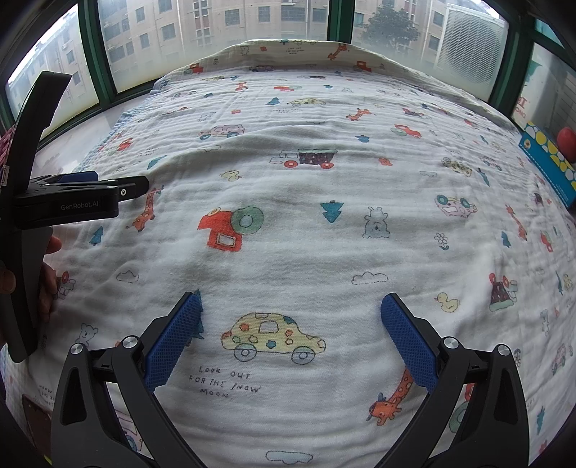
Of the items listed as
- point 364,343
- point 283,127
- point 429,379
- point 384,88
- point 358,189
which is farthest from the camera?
point 384,88

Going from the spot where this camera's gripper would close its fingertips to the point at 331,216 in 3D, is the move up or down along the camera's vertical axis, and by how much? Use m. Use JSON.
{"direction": "up", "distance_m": 0.047}

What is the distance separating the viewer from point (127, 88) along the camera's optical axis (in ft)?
1.23

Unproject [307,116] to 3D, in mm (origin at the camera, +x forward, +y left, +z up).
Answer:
(235, -21, 135)

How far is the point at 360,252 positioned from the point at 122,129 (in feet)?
1.26

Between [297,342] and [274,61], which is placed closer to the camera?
[297,342]

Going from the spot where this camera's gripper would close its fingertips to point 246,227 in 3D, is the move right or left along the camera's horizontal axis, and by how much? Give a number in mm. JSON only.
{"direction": "left", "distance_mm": 29}

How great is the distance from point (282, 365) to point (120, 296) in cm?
11.0

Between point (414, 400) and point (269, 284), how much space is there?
10.5 centimetres

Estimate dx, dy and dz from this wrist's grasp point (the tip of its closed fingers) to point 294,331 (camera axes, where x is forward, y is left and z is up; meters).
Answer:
(-0.025, -0.001, -0.013)

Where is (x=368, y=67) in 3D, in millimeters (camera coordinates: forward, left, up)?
(373, -177, 370)

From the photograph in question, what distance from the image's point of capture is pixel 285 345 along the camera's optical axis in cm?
10.0

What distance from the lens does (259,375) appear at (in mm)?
91

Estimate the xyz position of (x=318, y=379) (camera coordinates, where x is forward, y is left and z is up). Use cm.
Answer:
(8.9, -1.4, -7.1)

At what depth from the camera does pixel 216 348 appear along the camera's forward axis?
0.10m

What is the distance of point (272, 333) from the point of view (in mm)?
104

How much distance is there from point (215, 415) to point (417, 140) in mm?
309

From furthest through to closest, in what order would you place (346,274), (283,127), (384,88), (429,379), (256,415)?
(384,88) → (283,127) → (346,274) → (256,415) → (429,379)

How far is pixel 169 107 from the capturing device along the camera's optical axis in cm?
27.8

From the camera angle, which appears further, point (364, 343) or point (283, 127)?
point (283, 127)

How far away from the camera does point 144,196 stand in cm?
16.0

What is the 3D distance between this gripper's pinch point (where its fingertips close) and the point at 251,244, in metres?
0.04

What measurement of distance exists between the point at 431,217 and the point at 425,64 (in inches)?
22.44

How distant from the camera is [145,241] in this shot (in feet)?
0.44

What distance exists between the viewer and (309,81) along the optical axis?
32.6 cm

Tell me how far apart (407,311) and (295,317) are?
0.06 meters
